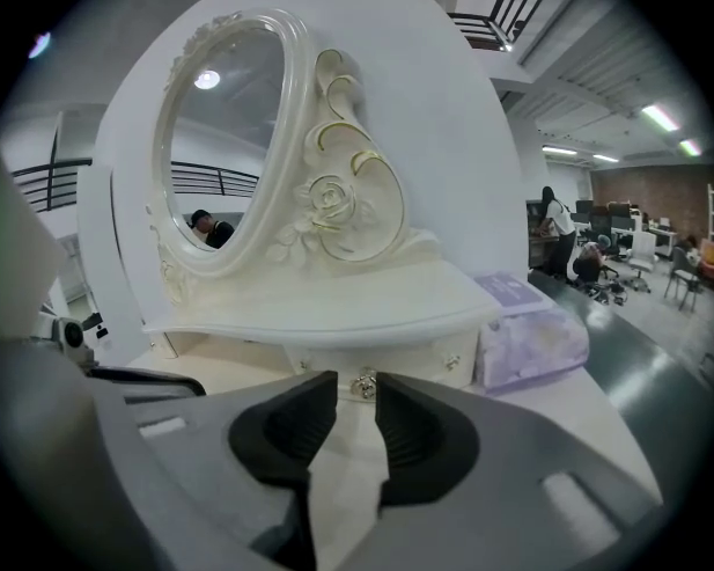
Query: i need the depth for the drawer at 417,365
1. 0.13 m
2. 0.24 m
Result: 1
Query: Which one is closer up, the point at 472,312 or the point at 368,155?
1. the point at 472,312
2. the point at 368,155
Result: 1
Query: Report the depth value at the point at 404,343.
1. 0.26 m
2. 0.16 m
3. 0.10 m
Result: 3
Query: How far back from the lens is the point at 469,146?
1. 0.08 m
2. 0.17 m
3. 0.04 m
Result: 2
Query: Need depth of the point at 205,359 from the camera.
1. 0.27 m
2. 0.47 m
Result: 1
